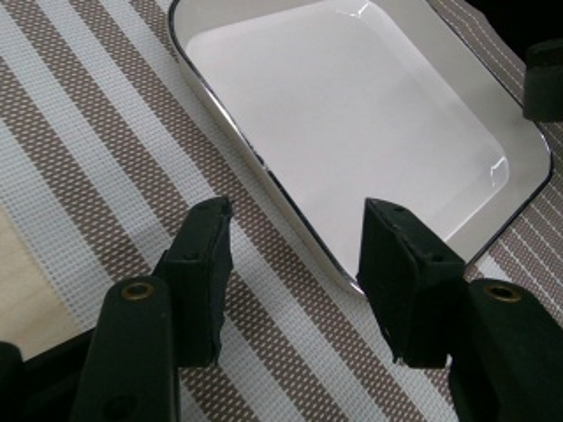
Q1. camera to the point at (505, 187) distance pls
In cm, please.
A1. Around 19.9 cm.

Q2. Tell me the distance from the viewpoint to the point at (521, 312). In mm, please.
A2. It's 63 mm away.

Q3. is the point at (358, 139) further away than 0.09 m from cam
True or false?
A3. True

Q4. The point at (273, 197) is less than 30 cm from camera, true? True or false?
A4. True

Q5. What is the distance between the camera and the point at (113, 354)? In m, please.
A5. I'd say 0.054 m.

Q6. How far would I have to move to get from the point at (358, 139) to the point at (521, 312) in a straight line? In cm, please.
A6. Roughly 12.4 cm.

